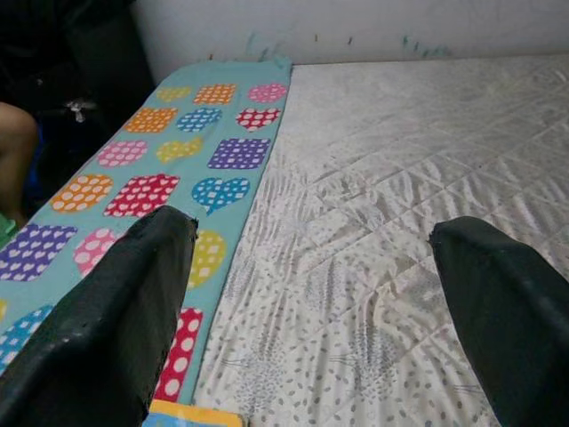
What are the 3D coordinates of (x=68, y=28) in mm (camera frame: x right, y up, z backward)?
(-580, 494, -979)

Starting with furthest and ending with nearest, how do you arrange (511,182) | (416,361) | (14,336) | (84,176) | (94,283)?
(84,176)
(511,182)
(14,336)
(416,361)
(94,283)

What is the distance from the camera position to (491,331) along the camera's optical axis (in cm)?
7.7

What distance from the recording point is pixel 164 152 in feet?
2.933

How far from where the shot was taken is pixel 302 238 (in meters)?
0.629

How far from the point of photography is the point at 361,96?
102.1 centimetres

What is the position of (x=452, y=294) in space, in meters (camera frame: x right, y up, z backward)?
(0.043, -0.021, -0.093)

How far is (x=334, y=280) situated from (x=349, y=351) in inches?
4.53

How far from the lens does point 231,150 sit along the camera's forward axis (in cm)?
86.9

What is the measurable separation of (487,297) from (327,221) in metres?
0.579

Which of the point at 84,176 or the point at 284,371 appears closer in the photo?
the point at 284,371

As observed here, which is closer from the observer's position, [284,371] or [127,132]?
[284,371]

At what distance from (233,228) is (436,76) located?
806 mm

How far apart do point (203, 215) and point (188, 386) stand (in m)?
0.326

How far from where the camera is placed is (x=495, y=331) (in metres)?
0.075

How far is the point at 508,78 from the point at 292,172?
28.19 inches

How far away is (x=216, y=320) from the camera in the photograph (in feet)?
1.724

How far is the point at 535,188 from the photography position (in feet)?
2.185

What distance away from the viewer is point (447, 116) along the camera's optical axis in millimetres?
892

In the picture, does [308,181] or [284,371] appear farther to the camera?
[308,181]

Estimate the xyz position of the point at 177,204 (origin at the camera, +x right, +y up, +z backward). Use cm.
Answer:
(-21.5, 1.5, -73.6)

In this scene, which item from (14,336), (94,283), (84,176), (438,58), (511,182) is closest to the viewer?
(94,283)

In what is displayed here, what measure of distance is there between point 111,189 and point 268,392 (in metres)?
0.576
